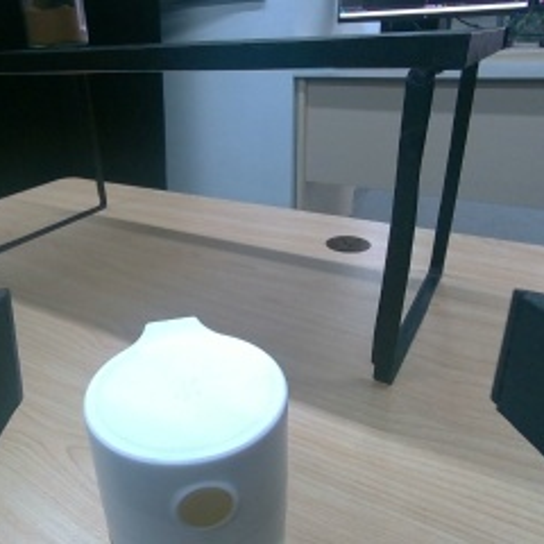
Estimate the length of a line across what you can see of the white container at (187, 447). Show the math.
Physical size ≈ 6.1 cm
Edges: (87, 430), (286, 430)
Size in pixels = 286 - 87 = 199 px
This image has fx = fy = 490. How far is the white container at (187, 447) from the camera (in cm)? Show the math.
Depth = focal length * physical size / size in pixels = 490 * 6.1 / 199 = 15.0 cm
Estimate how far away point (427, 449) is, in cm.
34.2
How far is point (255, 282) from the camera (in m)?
0.593
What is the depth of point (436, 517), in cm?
29.3
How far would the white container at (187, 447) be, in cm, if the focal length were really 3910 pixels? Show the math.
Depth = focal length * physical size / size in pixels = 3910 * 6.1 / 199 = 119.9 cm
